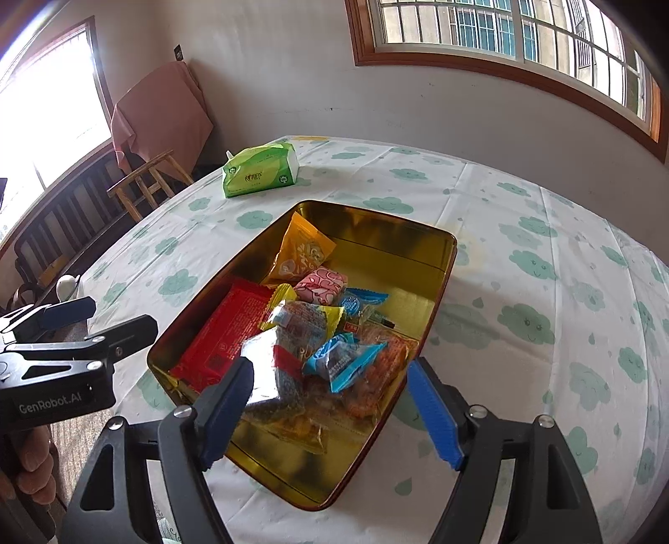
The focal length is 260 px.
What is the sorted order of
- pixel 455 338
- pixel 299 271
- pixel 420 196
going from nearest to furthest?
pixel 455 338 < pixel 299 271 < pixel 420 196

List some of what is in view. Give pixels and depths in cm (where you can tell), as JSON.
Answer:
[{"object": "tissue pack", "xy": [260, 169], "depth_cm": 40.1}, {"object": "clear packet", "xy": [272, 368]}, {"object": "tin", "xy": [435, 268], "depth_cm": 24.8}, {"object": "red packet", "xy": [228, 331], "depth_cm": 19.6}]

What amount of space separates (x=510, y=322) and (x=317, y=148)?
555mm

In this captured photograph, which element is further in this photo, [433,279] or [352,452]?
[433,279]

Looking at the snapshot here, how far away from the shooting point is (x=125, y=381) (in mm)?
206

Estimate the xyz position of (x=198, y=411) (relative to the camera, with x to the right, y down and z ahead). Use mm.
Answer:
(-45, 42, 73)

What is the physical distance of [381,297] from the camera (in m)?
0.21

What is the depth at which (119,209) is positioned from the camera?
5.770 feet

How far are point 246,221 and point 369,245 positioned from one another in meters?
0.20

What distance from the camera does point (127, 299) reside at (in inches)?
11.58

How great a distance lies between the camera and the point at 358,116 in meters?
1.11

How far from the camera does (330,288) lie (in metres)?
0.21

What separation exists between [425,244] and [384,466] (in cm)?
19.6

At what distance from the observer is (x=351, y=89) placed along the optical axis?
1021 millimetres

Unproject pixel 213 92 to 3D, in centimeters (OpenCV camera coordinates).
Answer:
(-97.5, -164.7, 151.7)

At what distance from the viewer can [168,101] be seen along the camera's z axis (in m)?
1.39

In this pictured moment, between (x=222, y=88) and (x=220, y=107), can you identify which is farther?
(x=220, y=107)

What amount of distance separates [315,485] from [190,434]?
11.9 cm
